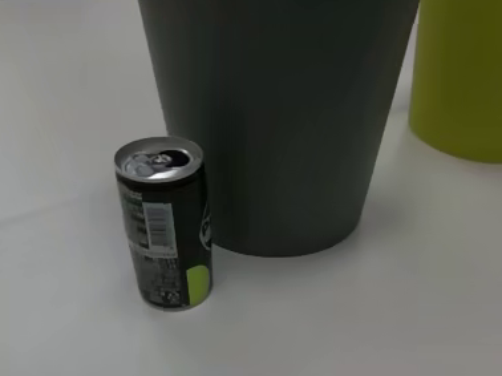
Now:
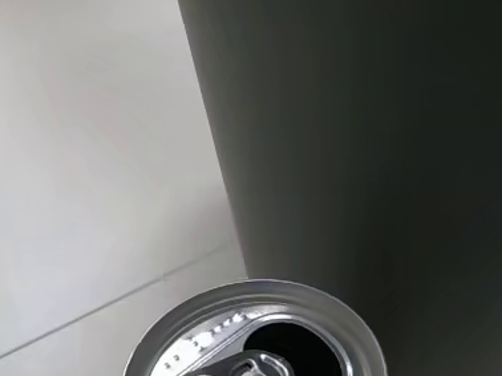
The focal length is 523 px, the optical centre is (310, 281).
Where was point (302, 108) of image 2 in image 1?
[183, 74]
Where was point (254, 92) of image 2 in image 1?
[169, 69]
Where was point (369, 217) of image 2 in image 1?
[209, 118]
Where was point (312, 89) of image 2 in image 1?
[186, 68]
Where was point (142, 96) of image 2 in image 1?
[127, 90]
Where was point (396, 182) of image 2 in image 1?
[215, 102]
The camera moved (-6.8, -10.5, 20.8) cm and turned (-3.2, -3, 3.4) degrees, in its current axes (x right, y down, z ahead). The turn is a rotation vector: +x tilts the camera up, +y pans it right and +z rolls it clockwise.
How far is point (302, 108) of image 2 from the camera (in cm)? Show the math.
Match in image 1: (183, 74)
Lens distortion: small
Corrected for the turn = (183, 74) rotated by (3.2, 3, -3.4) degrees = (196, 49)
Parallax in x = 196 - 302 = -106 px
Pixels from centre = 196 - 310 = -114 px
Depth = (focal length × move right - pixels from centre × move ahead) / parallax = (523 × (-6.8) - (-114) × 20.8) / (-106) = (-3556.4 - (-2371.2)) / (-106) = -1185.2 / (-106) = 11.2 cm
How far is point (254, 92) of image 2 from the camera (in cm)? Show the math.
Match in image 1: (169, 69)
Lens distortion: small
Corrected for the turn = (169, 69) rotated by (3.2, 3, -3.4) degrees = (182, 45)
Parallax in x = 182 - 254 = -72 px
Pixels from centre = 182 - 310 = -128 px
Depth = (focal length × move right - pixels from centre × move ahead) / parallax = (523 × (-6.8) - (-128) × 20.8) / (-72) = (-3556.4 - (-2662.4)) / (-72) = -894 / (-72) = 12.4 cm
